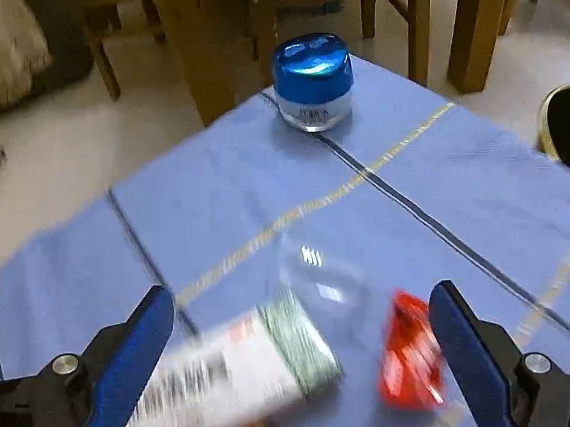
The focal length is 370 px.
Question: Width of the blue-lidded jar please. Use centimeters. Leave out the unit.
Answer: 5.9

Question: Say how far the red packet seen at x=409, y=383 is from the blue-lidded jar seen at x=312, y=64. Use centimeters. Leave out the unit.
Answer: 21.3

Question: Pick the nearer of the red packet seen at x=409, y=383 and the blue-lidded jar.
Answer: red packet

